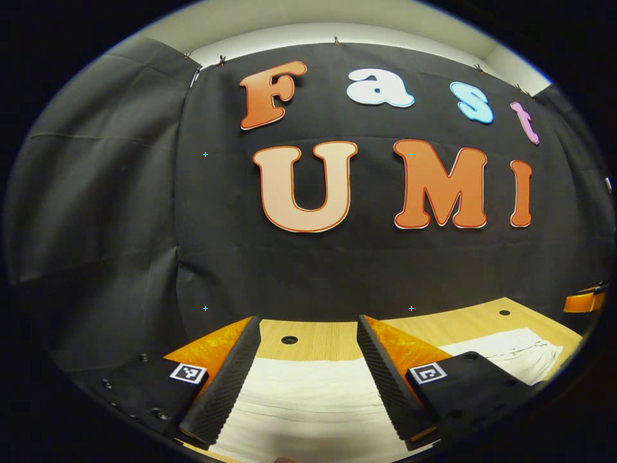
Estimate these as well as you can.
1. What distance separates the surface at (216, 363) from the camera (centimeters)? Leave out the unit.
7.4
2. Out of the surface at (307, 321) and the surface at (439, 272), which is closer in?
surface at (439, 272)
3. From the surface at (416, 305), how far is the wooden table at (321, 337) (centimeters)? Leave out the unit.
35.9
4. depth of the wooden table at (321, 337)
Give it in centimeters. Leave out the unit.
59.7
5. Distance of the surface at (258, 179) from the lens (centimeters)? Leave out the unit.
61.7
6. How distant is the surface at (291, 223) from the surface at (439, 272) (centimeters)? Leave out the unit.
53.3
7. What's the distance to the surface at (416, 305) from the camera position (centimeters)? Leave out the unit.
61.8
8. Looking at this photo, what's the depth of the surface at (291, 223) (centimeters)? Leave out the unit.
62.0
